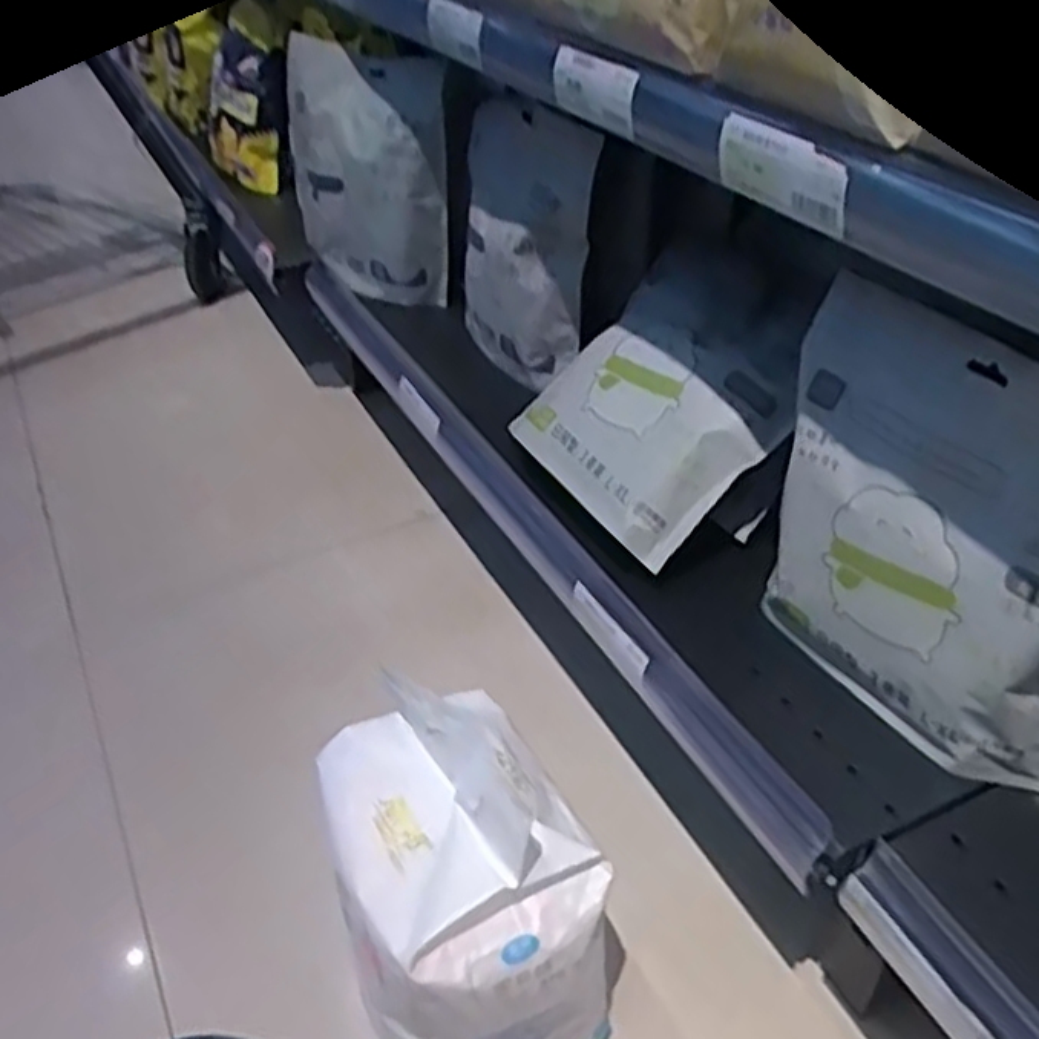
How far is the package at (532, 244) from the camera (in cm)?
88.9
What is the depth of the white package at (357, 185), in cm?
102.9
